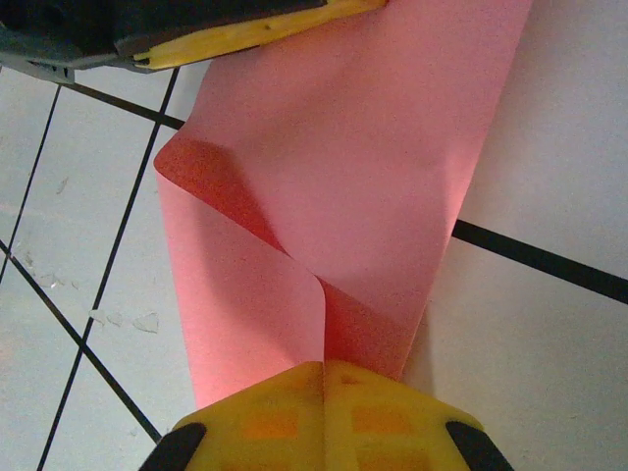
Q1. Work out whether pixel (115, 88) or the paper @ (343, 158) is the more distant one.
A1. pixel (115, 88)

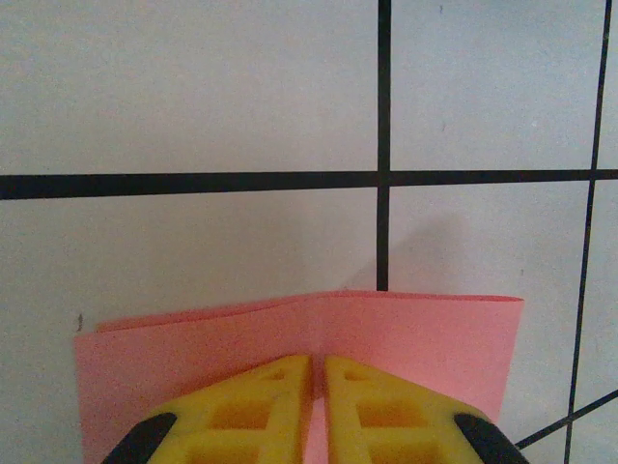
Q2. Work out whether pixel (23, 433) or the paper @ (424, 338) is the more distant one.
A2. paper @ (424, 338)

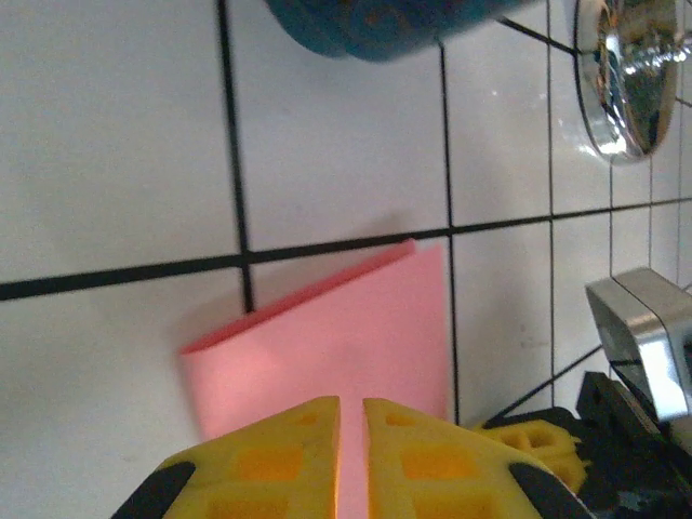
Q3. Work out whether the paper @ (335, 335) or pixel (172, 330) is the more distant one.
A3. paper @ (335, 335)

